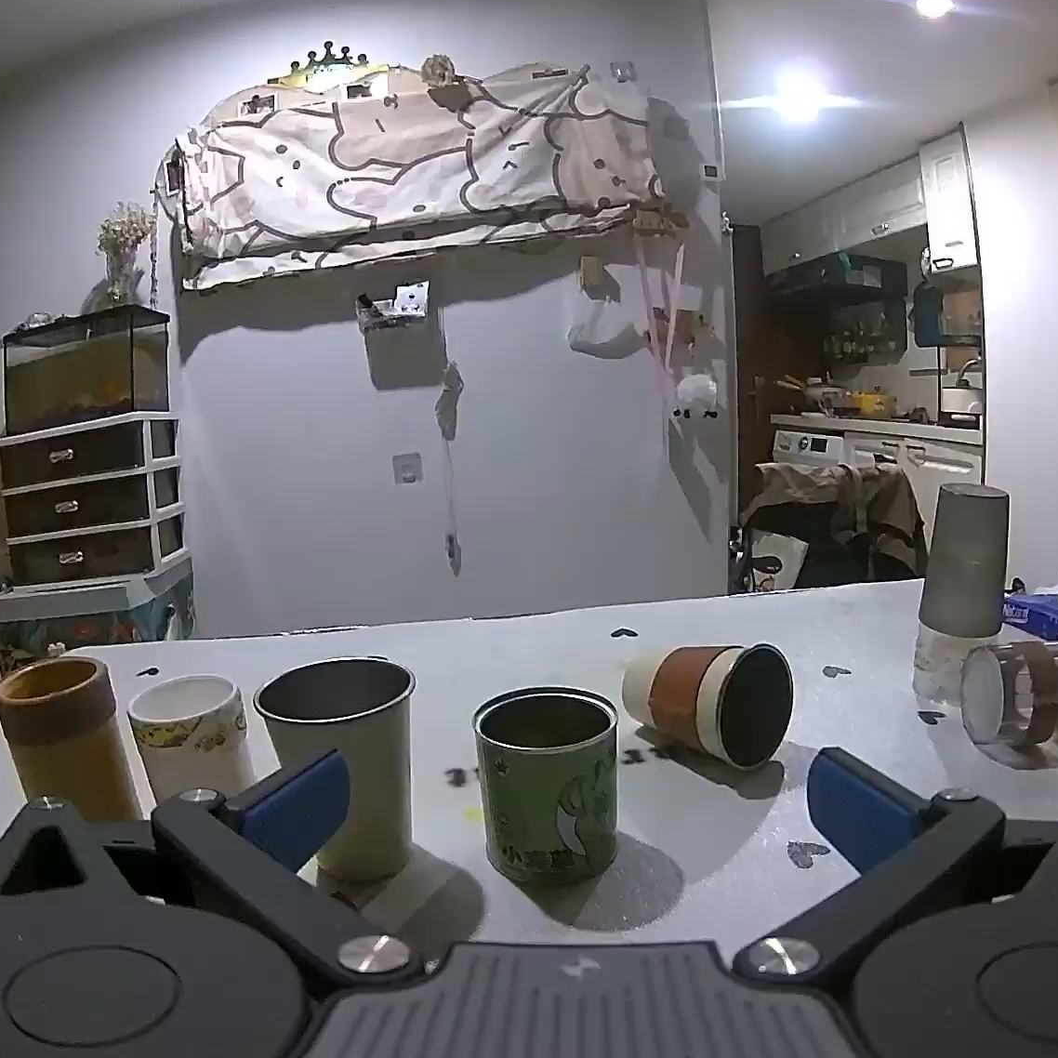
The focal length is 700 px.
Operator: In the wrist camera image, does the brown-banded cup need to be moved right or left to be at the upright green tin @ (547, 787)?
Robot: Left.
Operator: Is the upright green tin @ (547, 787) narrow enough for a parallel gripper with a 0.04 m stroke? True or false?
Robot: False.
